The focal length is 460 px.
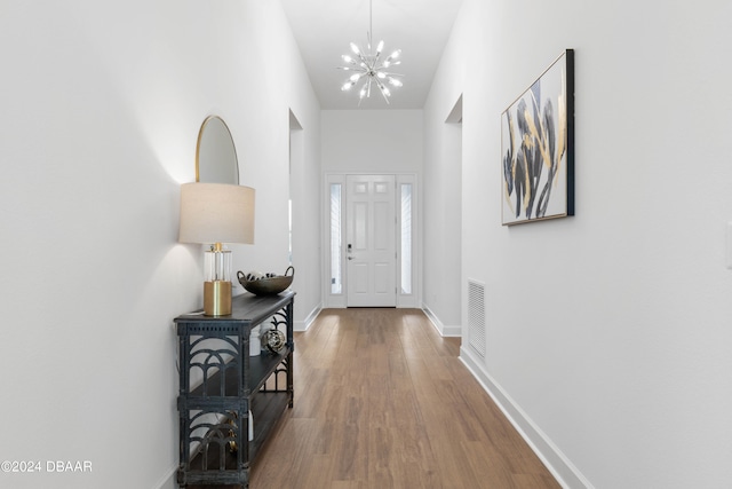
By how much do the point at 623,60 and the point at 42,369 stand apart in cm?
201

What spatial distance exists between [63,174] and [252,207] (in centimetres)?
90

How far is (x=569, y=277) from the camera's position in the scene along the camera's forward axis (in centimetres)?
198

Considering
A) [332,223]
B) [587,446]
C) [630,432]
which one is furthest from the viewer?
[332,223]

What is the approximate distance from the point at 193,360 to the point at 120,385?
720 mm

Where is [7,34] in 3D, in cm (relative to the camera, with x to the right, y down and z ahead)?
(-85, -50, 108)

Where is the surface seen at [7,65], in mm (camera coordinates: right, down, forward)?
(-849, -422, 1077)

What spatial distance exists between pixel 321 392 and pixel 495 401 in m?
1.21

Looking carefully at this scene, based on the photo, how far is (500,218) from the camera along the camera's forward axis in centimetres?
305

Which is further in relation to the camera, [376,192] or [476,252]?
[376,192]

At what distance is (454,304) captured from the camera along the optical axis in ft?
17.4

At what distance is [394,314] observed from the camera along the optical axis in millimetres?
6754

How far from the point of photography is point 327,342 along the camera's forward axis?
483 centimetres

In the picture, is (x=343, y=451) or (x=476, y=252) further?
(x=476, y=252)

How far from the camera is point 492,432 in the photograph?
2576 mm

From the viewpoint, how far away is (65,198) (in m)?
1.27

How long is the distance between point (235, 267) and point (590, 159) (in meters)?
2.08

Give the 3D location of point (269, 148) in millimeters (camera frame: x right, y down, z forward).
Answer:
(-814, -809, 3834)

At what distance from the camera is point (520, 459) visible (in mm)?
2246

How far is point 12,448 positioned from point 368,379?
267 centimetres

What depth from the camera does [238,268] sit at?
294 centimetres

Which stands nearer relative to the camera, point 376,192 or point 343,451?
point 343,451

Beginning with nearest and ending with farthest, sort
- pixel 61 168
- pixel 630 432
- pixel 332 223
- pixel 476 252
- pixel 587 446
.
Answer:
1. pixel 61 168
2. pixel 630 432
3. pixel 587 446
4. pixel 476 252
5. pixel 332 223
